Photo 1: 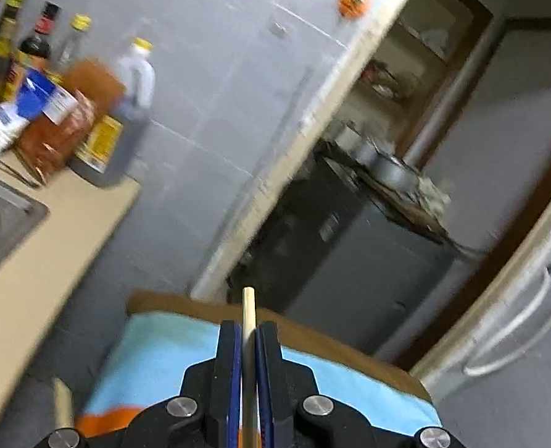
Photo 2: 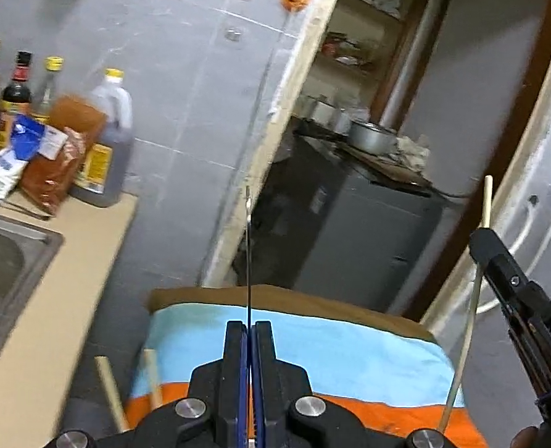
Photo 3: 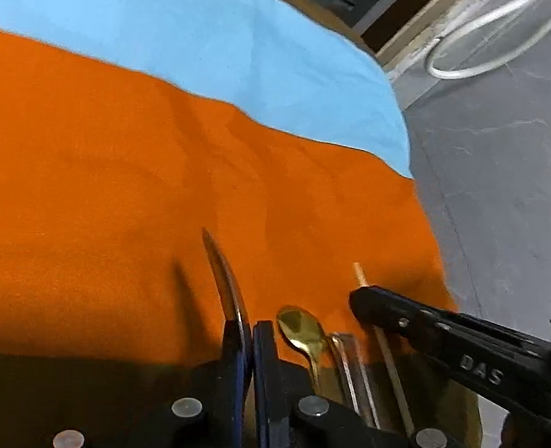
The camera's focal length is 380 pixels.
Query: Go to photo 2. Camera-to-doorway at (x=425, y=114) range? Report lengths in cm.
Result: 173.1 centimeters
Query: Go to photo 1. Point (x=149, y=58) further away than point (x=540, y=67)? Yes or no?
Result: no
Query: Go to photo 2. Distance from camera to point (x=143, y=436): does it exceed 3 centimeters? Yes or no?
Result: yes
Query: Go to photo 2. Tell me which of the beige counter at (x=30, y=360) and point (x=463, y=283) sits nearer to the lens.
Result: the beige counter at (x=30, y=360)
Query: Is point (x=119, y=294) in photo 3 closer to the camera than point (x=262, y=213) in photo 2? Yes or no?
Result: yes
